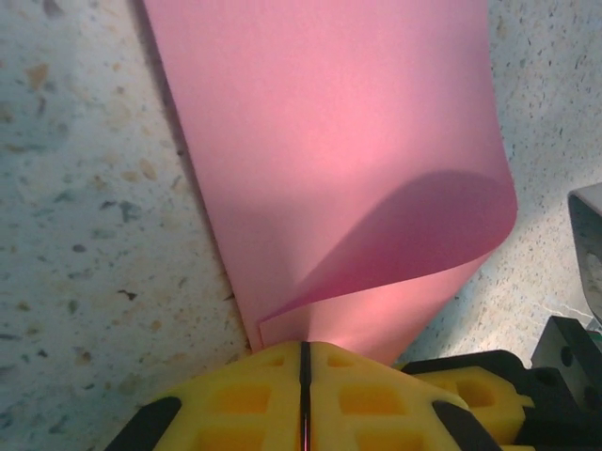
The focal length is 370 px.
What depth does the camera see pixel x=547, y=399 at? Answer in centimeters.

10.5 cm

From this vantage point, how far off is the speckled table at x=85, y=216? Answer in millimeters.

56 mm

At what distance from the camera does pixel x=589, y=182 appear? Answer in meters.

0.258 m

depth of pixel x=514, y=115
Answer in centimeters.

14.4 cm

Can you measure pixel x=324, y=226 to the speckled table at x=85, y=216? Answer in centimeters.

5.1 cm

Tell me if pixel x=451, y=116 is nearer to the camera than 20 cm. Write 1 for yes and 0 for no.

1

